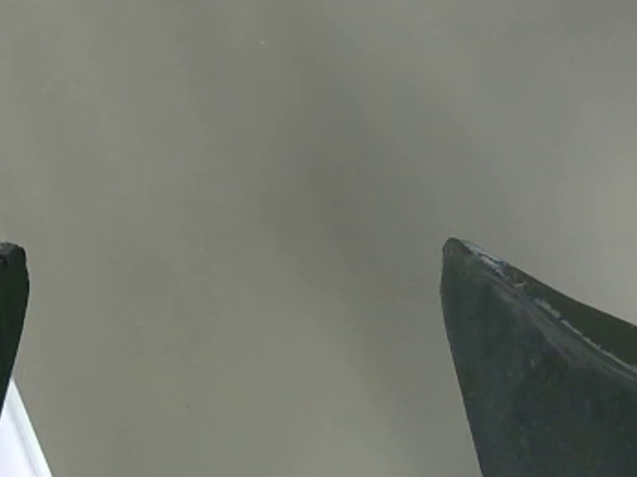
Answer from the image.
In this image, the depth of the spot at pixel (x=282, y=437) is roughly 34.3 centimetres.
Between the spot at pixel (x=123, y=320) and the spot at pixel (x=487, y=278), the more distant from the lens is the spot at pixel (x=123, y=320).
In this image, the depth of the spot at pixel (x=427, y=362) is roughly 31.1 centimetres.
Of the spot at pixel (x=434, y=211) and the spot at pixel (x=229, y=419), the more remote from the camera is the spot at pixel (x=229, y=419).
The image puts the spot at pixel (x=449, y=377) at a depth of 30.9 centimetres.
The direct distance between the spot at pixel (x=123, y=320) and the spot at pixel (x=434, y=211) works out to 17.5 centimetres.
